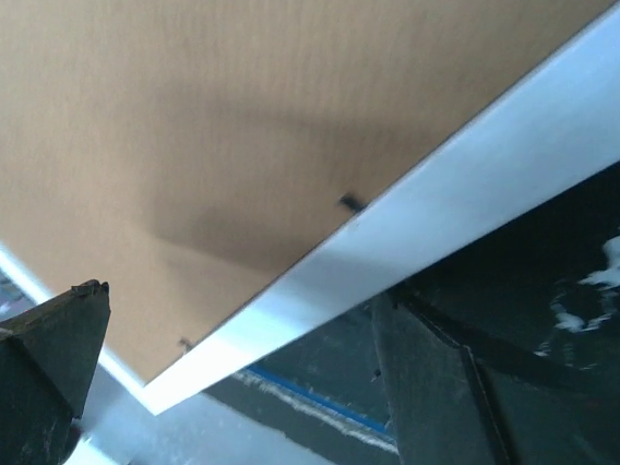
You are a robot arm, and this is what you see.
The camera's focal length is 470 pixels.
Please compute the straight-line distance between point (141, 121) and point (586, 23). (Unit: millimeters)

112 mm.

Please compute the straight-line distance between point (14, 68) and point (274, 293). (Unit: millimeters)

119 mm.

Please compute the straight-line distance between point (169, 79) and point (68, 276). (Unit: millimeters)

159 mm.

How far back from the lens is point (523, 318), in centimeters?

13.2 cm.

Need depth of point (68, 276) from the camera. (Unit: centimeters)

23.7 cm.

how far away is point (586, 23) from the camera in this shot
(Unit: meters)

0.079 m.

